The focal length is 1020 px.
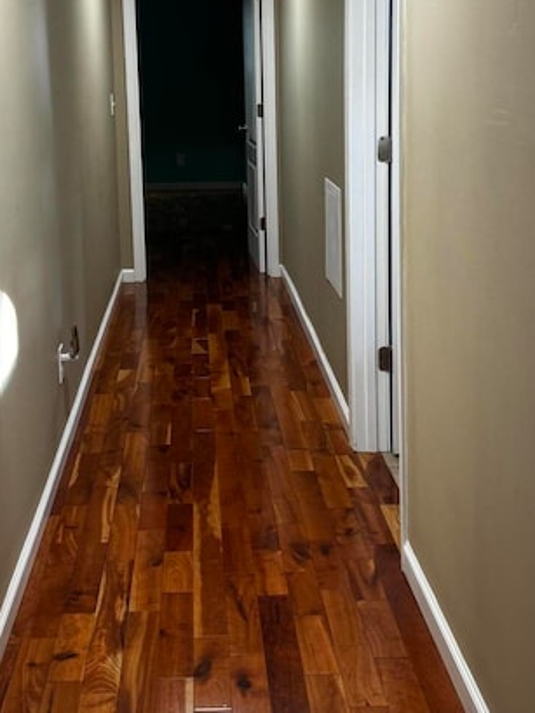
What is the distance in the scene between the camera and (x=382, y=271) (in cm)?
346

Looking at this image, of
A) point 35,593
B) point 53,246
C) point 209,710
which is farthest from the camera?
point 53,246

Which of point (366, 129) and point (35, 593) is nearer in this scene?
point (35, 593)

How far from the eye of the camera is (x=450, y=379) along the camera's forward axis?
2.20 metres

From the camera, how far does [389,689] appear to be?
7.56 feet

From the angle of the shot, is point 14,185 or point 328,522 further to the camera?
point 328,522

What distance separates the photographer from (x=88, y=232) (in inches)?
173

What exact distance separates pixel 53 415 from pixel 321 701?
4.41 ft

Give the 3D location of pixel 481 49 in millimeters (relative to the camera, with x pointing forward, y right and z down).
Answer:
(1826, 389, -556)

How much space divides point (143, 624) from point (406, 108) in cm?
140

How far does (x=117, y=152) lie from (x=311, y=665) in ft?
13.9

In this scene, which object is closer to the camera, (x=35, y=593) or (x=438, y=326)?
(x=438, y=326)

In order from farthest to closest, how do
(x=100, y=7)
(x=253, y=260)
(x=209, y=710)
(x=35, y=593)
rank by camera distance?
(x=253, y=260) > (x=100, y=7) > (x=35, y=593) > (x=209, y=710)

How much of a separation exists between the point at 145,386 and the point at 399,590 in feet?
6.17

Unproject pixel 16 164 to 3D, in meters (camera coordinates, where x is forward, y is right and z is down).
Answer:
(2.61, -0.66, -0.50)

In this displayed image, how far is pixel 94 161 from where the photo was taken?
15.5ft

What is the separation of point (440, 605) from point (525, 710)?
610 mm

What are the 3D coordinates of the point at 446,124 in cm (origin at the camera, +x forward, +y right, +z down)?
(211, 37, -48)

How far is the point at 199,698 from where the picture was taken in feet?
7.44

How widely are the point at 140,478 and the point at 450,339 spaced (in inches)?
60.2

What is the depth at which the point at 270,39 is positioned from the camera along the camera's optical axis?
19.3ft

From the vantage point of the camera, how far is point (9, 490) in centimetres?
250

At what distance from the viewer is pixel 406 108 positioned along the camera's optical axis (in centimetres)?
246
